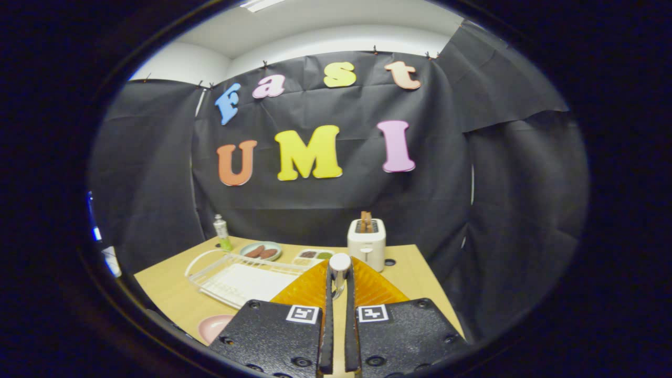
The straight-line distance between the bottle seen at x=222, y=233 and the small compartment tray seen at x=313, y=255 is 17.4 in.
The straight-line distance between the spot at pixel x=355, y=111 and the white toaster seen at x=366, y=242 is 27.5 in.
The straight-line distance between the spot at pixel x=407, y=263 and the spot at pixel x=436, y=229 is 15.5 in.
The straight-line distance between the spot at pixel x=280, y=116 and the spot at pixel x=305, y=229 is 27.7 in.
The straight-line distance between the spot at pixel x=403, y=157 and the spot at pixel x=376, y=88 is 18.2 in.
